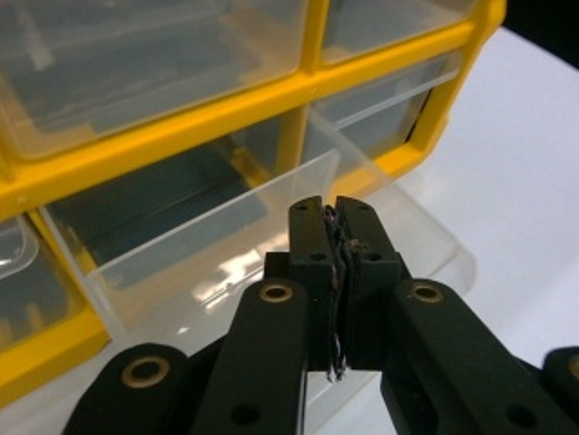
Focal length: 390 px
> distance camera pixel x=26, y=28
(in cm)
Approximately 10.0cm.
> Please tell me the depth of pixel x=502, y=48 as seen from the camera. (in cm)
Its depth is about 45.8cm.
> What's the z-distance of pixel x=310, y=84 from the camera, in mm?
I'd say 174mm.
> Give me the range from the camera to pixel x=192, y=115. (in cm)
Approximately 15.1cm.
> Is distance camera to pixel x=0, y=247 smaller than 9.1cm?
Nope.
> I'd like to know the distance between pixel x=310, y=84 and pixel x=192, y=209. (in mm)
114mm or so.
